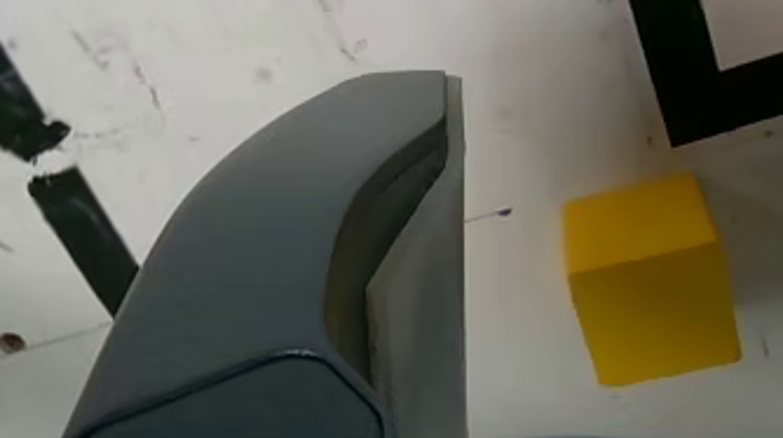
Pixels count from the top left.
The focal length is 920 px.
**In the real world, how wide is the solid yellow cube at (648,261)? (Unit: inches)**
1.6

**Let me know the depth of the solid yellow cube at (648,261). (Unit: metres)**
0.236

